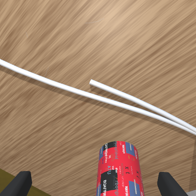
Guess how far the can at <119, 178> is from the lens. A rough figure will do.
20cm

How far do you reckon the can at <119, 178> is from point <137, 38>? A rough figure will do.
17cm

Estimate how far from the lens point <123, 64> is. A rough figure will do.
19cm

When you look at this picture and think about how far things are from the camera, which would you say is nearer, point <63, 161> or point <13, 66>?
point <13, 66>

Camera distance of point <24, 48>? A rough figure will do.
19cm

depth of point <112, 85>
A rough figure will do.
21cm

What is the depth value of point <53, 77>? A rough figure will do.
21cm

